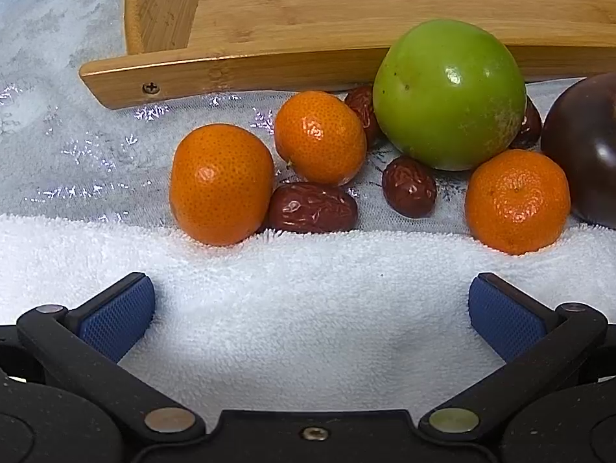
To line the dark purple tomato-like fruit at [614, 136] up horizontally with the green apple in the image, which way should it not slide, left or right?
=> right
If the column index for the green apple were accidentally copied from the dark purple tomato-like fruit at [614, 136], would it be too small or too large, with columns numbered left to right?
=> too large
